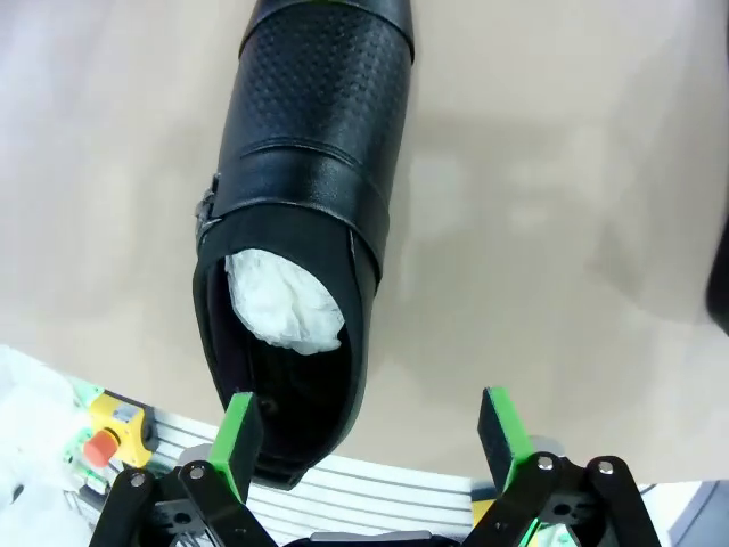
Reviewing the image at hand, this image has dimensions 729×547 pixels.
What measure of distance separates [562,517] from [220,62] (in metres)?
0.26

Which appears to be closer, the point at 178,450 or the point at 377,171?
the point at 377,171

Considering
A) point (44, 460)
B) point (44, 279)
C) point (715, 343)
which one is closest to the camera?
point (715, 343)

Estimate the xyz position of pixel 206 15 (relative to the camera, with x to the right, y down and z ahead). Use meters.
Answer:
(-0.091, -0.155, 0.193)

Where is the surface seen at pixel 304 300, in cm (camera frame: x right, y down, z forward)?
(-2.4, 0.7, 16.3)

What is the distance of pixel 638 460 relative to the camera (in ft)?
0.81

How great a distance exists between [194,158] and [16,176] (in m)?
0.19

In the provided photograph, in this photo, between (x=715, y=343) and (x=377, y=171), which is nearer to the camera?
(x=377, y=171)

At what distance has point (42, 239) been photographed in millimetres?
257

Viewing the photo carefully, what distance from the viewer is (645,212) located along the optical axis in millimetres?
195

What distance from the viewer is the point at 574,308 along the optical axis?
21.9cm

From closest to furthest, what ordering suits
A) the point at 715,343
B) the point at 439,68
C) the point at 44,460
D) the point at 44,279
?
the point at 439,68
the point at 715,343
the point at 44,279
the point at 44,460

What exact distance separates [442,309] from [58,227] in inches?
11.07

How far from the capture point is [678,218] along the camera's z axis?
0.19m

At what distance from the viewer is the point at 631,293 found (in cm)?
21.1

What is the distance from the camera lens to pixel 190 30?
0.646 ft

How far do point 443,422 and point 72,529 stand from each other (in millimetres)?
913

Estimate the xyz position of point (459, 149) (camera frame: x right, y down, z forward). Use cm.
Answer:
(4.9, -6.8, 20.2)

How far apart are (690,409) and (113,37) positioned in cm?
48.2

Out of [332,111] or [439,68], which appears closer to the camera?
[332,111]

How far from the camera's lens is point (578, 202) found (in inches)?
7.90

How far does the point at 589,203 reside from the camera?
0.20 m

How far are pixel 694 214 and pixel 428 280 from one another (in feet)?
0.56
